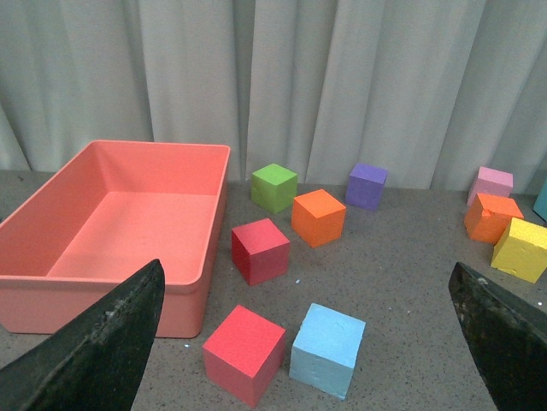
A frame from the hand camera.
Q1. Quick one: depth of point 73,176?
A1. 527 mm

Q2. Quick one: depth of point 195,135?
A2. 664 mm

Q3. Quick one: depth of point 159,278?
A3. 95 mm

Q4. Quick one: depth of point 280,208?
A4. 625 mm

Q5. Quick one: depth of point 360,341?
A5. 337 mm

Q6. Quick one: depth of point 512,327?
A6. 76 mm

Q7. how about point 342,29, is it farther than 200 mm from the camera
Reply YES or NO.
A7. YES

